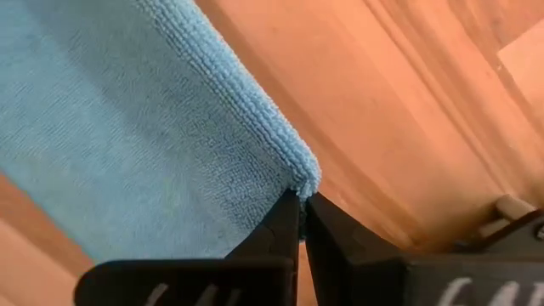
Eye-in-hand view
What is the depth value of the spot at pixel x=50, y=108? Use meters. 0.139 metres
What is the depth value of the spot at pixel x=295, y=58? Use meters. 0.129 metres
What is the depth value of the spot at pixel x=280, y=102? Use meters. 0.136 metres
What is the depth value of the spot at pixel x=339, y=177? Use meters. 0.147 metres
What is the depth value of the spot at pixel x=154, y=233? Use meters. 0.157 metres
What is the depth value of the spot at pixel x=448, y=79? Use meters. 0.129 metres
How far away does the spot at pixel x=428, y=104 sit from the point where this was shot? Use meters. 0.133 metres
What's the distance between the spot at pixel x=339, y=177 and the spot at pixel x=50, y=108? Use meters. 0.153 metres
